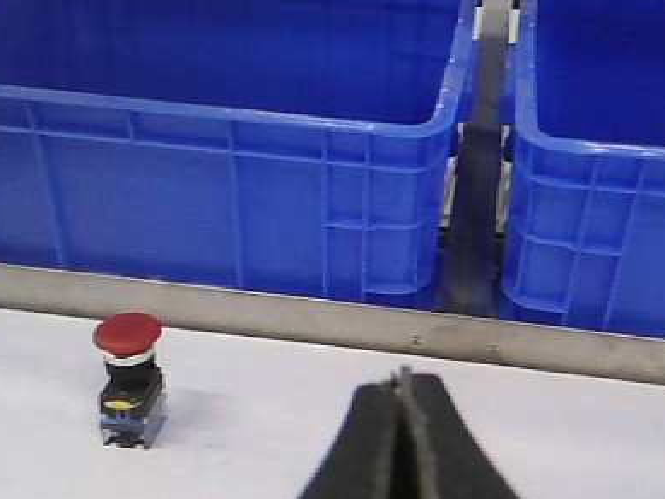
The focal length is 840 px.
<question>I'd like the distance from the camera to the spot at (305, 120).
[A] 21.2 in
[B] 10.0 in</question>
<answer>A</answer>
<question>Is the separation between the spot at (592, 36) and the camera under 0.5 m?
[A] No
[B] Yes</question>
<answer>A</answer>
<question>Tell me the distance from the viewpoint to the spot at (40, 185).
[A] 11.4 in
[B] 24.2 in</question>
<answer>B</answer>
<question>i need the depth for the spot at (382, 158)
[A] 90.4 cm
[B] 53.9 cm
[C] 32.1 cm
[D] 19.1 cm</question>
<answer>B</answer>
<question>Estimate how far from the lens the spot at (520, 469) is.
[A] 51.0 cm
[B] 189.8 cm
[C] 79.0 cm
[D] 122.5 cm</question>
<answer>A</answer>
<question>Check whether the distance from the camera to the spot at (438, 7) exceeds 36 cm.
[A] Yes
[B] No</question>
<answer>A</answer>
